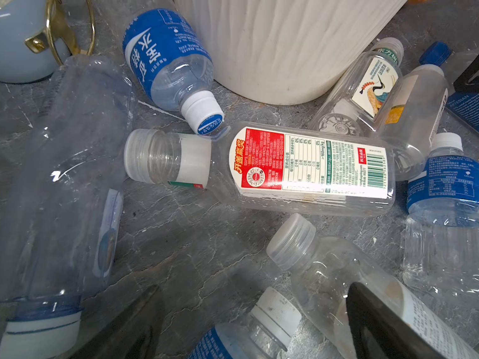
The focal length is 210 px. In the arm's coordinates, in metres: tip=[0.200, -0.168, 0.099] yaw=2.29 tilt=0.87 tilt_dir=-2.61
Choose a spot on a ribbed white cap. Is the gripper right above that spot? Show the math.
Ribbed white cap: pixel (277, 314)
Where the gripper would land: (232, 285)
Error right in the picture ~ 0.024 m
Error up in the picture ~ -0.015 m
Picture right, in the arm's axes = (cos(yaw), sin(yaw)) = (cos(2.29), sin(2.29)) = (-0.659, 0.752)
Picture up, in the arm's axes = (-sin(yaw), cos(yaw)) = (-0.752, -0.659)
Move = error right * picture right + error up * picture up = 0.024 * (-0.659, 0.752) + (-0.015) * (-0.752, -0.659) = (-0.005, 0.028) m
New position = tip + move = (0.200, -0.168) + (-0.005, 0.028) = (0.195, -0.140) m
Length of the move = sqrt((-0.005)**2 + 0.028**2) = 0.028 m
Lined up (within 0.02 m)? 0.028 >= 0.02, so no
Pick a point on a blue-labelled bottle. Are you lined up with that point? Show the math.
Blue-labelled bottle: pixel (168, 59)
Where the gripper would land: (232, 285)
Error right in the picture ~ -0.062 m
Error up in the picture ~ 0.150 m
Picture right, in the arm's axes = (cos(yaw), sin(yaw)) = (cos(2.29), sin(2.29)) = (-0.659, 0.752)
Picture up, in the arm's axes = (-sin(yaw), cos(yaw)) = (-0.752, -0.659)
Move = error right * picture right + error up * picture up = -0.062 * (-0.659, 0.752) + 0.150 * (-0.752, -0.659) = (-0.072, -0.145) m
New position = tip + move = (0.200, -0.168) + (-0.072, -0.145) = (0.128, -0.313) m
Length of the move = sqrt((-0.072)**2 + (-0.145)**2) = 0.162 m
Lined up (within 0.02 m)? 0.162 >= 0.02, so no
